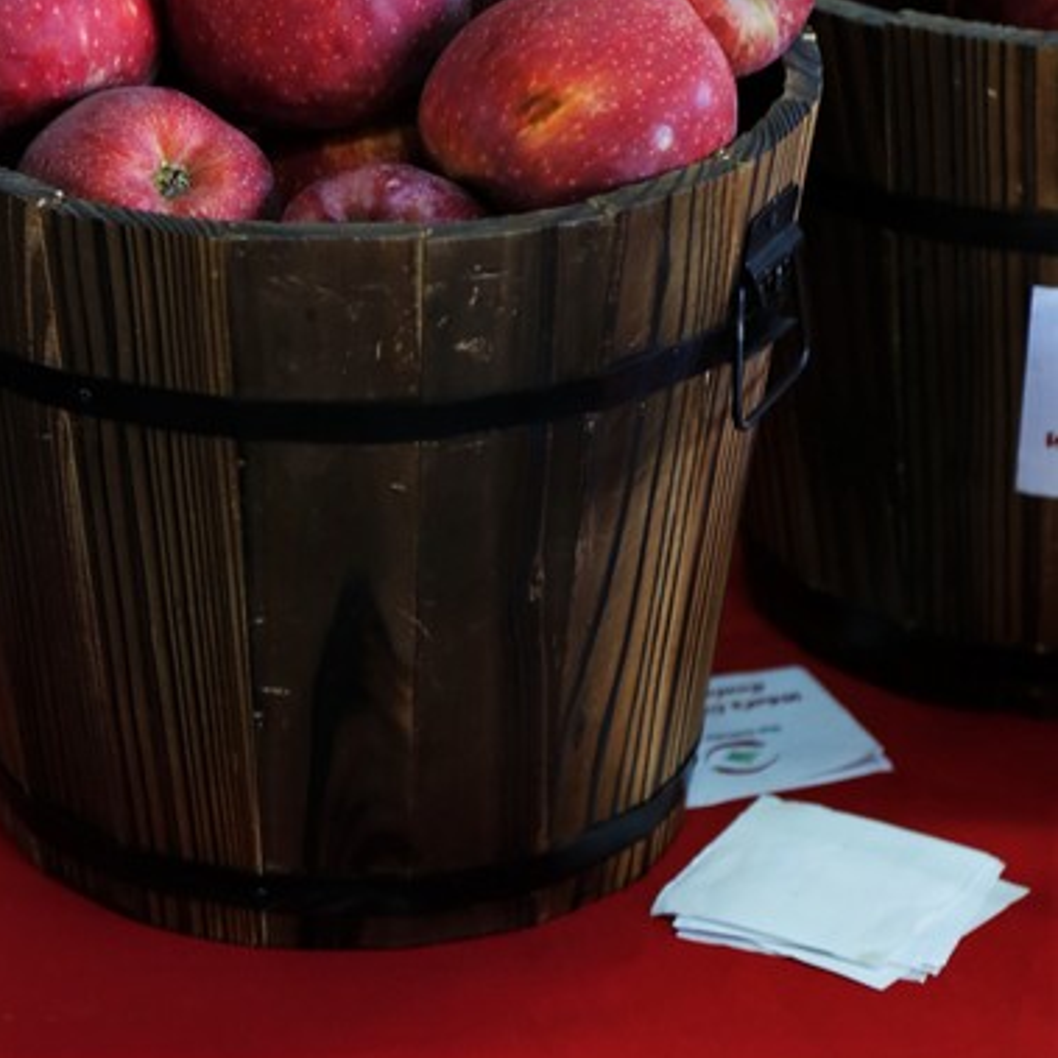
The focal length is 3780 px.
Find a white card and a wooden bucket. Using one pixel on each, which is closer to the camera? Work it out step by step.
White card: pixel (777, 738), depth ≈ 114.6 cm
Wooden bucket: pixel (344, 526), depth ≈ 98.7 cm
Depths: 98.7 < 114.6
Closer: wooden bucket
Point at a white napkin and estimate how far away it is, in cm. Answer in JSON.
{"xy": [836, 891], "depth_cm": 105.8}
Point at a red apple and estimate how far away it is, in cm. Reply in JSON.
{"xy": [576, 90], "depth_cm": 100.9}
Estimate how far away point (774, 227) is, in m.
1.03
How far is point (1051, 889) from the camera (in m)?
1.06
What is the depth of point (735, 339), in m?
1.02
